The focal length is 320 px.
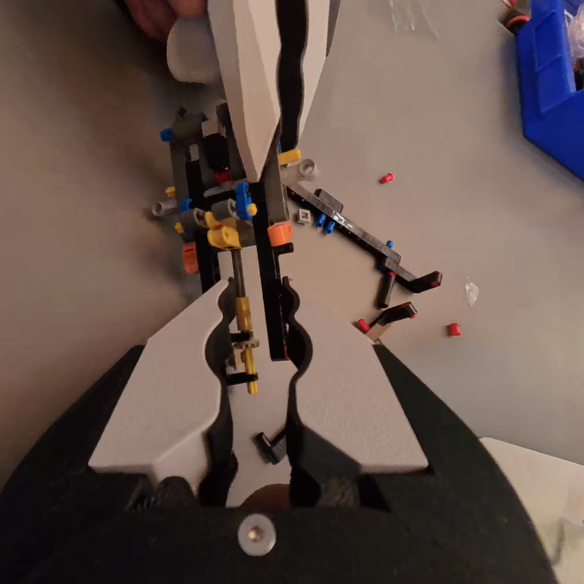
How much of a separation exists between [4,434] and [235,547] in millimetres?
128

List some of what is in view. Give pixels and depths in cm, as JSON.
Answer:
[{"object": "blue bin", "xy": [582, 94], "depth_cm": 35.3}]

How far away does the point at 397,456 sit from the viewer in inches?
2.57

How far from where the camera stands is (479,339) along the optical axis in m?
0.27

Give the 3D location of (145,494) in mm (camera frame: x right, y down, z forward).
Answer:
(-28, 38, 56)

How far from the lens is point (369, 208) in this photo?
0.26 metres

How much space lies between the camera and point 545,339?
313mm

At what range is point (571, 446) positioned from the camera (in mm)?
285

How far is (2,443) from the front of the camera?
113mm

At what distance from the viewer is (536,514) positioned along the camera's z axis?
0.778ft

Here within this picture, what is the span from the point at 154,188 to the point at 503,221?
322 millimetres

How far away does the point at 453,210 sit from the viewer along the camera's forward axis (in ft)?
1.00

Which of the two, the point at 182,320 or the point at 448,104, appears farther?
the point at 448,104

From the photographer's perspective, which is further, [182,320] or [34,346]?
[34,346]

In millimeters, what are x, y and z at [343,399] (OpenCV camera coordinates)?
(12, 26, 77)

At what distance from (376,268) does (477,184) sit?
0.17 meters

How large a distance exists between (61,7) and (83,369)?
7.99 inches
